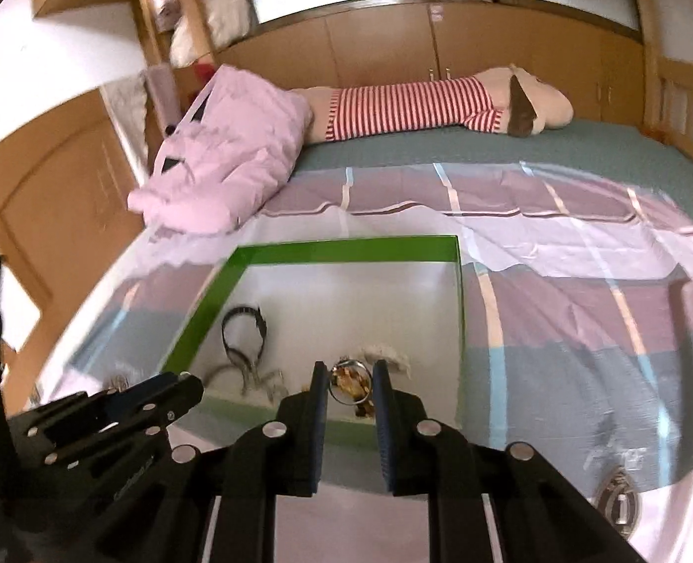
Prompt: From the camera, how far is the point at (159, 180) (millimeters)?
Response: about 574 millimeters

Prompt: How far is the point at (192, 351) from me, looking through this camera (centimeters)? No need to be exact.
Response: about 29 centimeters

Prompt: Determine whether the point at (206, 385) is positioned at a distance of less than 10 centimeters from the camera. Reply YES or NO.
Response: NO

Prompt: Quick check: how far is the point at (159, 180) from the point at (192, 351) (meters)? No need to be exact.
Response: about 0.49 meters

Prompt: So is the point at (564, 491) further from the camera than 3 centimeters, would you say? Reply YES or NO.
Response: YES

